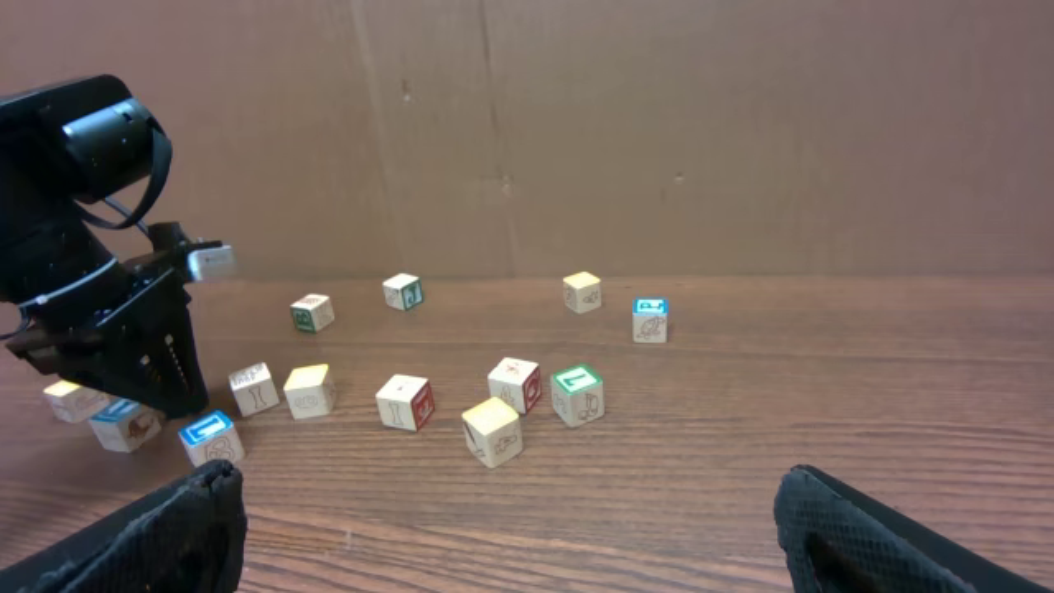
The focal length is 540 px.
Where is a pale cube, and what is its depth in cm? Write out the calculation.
Location: (404, 396)
Opposite edges: (375, 398), (434, 406)
Size in the image = √((434 − 375)² + (406 − 398)²) = 60 px
True size ≈ 4.5 cm
Depth = focal length × true size ÷ size in the image = 540 × 4.5 ÷ 60 = 40.5 cm
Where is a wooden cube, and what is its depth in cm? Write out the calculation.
Location: (488, 420)
Opposite edges: (479, 405), (508, 459)
Size in the image = √((508 − 479)² + (459 − 405)²) = 61 px
True size ≈ 4.1 cm
Depth = focal length × true size ÷ size in the image = 540 × 4.1 ÷ 61 = 36.3 cm
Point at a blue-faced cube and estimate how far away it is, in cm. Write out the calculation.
Location: (649, 307)
Opposite edges: (650, 298), (650, 341)
Size in the image = 341 − 298 = 43 px
True size ≈ 3.9 cm
Depth = focal length × true size ÷ size in the image = 540 × 3.9 ÷ 43 = 49.0 cm
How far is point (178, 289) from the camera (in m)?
0.36
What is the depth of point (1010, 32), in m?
0.46
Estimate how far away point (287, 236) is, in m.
0.72
